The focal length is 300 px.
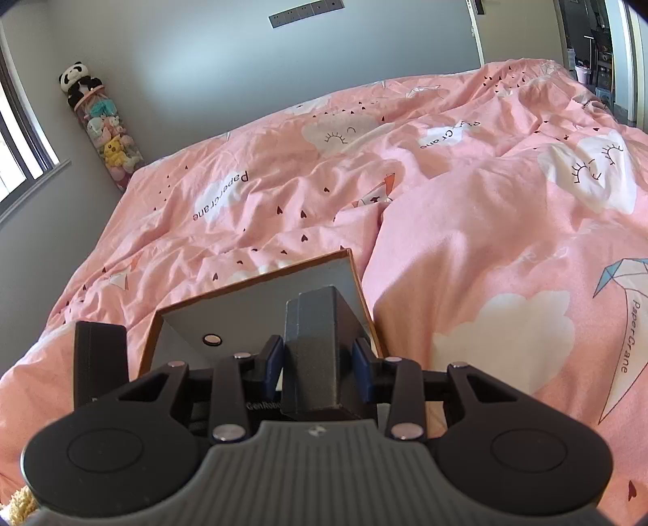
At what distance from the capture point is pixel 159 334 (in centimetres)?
28.5

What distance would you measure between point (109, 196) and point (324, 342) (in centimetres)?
220.8

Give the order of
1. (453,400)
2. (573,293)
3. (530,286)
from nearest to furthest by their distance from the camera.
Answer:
(453,400), (573,293), (530,286)

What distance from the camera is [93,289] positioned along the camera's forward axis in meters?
0.505

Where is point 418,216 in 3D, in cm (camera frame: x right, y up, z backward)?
(11.1, 6.3, -32.2)

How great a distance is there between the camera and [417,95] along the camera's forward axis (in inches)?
29.98

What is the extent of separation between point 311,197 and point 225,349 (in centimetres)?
29.5

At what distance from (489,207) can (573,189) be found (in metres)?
0.149

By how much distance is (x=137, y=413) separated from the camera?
0.056 metres

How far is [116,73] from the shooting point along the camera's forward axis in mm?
1367

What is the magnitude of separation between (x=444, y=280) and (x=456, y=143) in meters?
0.413

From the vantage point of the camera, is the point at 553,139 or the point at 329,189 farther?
the point at 329,189

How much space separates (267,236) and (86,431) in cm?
48.6

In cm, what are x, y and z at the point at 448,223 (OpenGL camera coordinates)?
(12.9, 5.0, -28.0)

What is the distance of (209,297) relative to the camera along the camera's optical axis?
0.288m

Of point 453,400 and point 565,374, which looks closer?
point 453,400

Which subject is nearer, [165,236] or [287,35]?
[165,236]

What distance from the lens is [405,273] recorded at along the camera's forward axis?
0.946 ft

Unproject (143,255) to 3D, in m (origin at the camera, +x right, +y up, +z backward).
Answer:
(-0.385, 0.038, -0.592)

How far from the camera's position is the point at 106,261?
65.1 centimetres

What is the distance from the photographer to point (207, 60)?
4.701 ft

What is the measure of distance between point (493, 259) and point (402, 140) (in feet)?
1.526

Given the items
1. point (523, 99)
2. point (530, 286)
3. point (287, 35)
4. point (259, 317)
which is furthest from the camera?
point (287, 35)
